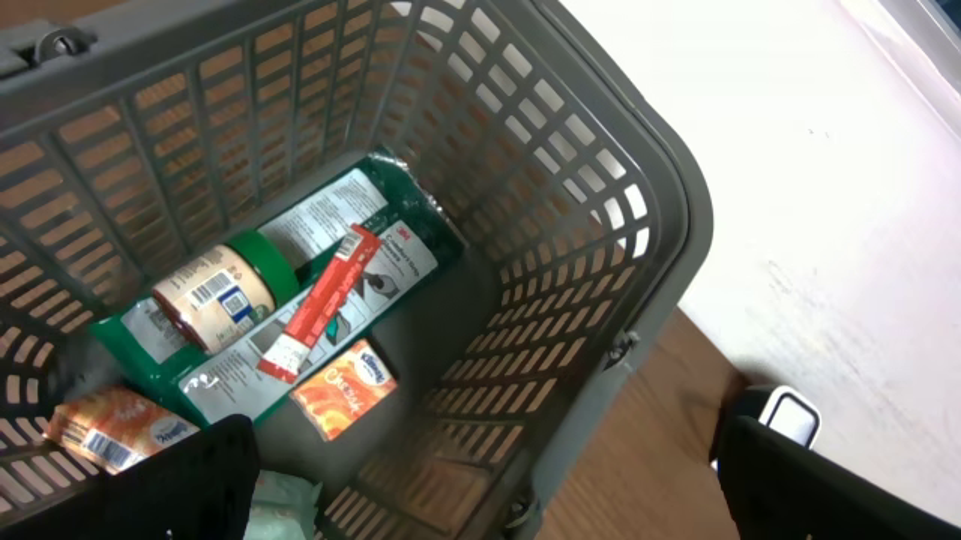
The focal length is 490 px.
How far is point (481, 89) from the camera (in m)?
0.402
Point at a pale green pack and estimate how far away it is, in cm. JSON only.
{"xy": [278, 495], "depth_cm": 36.2}
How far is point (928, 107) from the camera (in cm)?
38.5
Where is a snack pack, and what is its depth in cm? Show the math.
Pixel: (111, 425)
Edges: (103, 468), (140, 394)
Size in the image = sqrt((140 - 103)**2 + (468 - 394)**2) = 83 px
True size ~ 5.4 cm
Distance from the camera = focal length * true size / size in the image = 490 * 5.4 / 83 = 31.9 cm
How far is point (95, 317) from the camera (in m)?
0.366
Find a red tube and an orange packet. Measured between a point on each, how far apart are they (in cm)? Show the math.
Red tube: at (320, 300), depth ~ 43.4 cm
Orange packet: at (344, 386), depth ~ 41.1 cm
Offset in the image plane ~ 7.6 cm
Depth offset = 43.4 - 41.1 = 2.3 cm
Total distance = sqrt(offset in the image plane**2 + depth offset**2) = sqrt(7.6**2 + 2.3**2) = 7.9 cm
